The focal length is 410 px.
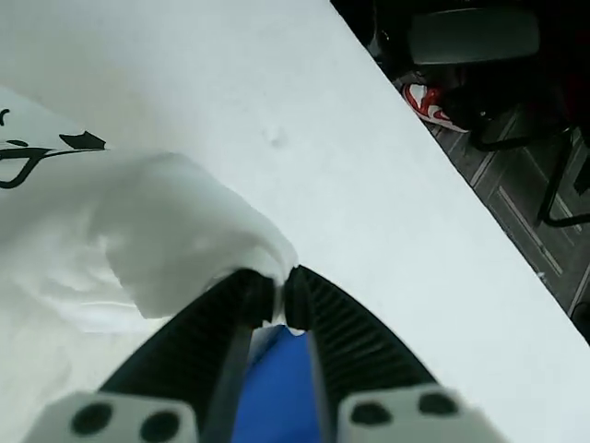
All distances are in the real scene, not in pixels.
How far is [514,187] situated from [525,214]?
0.108m

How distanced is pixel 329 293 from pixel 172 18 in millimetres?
289

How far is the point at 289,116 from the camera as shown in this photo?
358mm

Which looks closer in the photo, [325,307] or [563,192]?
[325,307]

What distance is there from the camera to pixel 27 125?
0.881 feet

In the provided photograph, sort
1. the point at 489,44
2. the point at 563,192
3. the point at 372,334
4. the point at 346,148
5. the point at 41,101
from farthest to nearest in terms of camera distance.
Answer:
the point at 563,192 > the point at 489,44 > the point at 346,148 > the point at 41,101 > the point at 372,334

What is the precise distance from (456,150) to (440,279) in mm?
1122

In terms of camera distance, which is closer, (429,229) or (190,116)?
(190,116)

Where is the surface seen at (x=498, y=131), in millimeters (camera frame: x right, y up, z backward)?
(684, 321, -1482)

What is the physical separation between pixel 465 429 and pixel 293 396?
26.1cm

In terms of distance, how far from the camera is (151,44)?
0.312 meters

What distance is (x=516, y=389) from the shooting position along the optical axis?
45.1 cm

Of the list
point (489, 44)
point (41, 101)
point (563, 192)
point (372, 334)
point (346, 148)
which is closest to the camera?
point (372, 334)

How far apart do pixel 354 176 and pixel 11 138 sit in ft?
0.852

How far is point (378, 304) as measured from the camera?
0.380 metres

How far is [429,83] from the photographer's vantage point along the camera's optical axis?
134.4 centimetres

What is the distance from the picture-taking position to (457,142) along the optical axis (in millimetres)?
1432

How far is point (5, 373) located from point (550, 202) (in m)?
1.733

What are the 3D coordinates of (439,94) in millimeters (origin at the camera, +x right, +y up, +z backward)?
(432, 412, -1350)

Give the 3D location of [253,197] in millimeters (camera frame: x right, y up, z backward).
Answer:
(-43, 19, -336)

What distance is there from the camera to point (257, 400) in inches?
11.69

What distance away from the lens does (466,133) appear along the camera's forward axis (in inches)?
57.14

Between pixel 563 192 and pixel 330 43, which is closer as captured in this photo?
pixel 330 43
